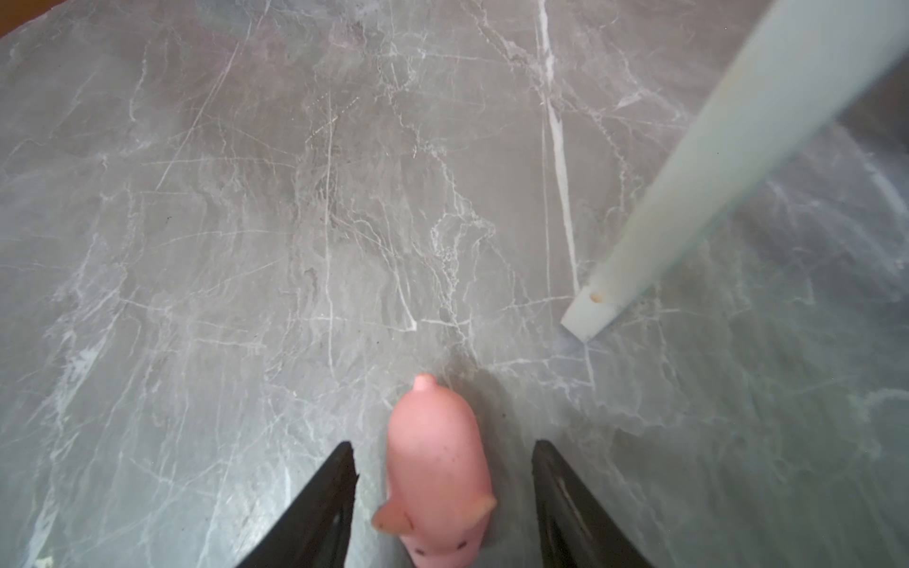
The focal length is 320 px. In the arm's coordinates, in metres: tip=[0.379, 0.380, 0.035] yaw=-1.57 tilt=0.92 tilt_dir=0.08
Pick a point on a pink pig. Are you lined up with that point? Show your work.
Pink pig: pixel (438, 472)
Where the gripper would land, going straight down: (446, 459)
Offset right in the image ~ -0.002 m
Offset up in the image ~ -0.002 m
Image right, in the arm's axes = (cos(yaw), sin(yaw)) = (cos(-1.57), sin(-1.57)) = (0.001, -1.000)
Image up, in the arm's axes = (-sin(yaw), cos(yaw)) = (1.000, 0.001)
Move = offset right * image right + offset up * image up = -0.002 * (0.001, -1.000) + (-0.002) * (1.000, 0.001) = (-0.002, 0.002) m
Goal = tip + move = (0.379, 0.380) + (-0.002, 0.002) = (0.377, 0.382) m
Distance to move = sqrt((-0.002)**2 + 0.002**2) = 0.003 m
Lined up (within 0.02 m)? 0.003 < 0.02, so yes
